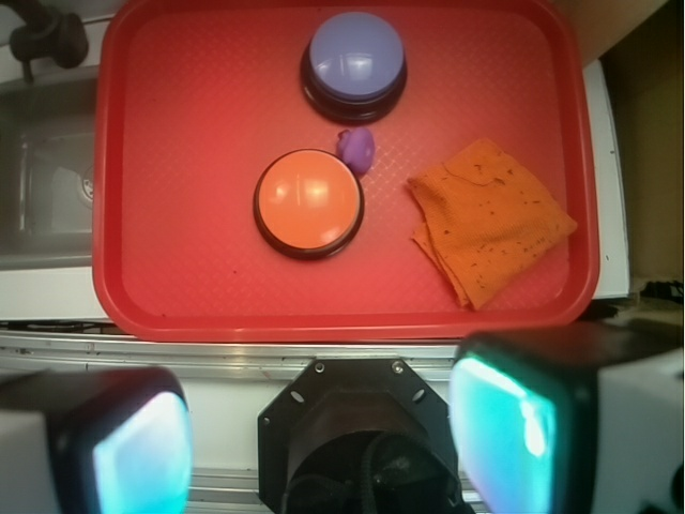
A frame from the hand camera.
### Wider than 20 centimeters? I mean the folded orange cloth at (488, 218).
nope

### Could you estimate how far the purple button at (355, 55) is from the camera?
Around 25.9 centimeters.

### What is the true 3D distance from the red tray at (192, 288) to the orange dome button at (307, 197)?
Just about 11.9 centimeters.

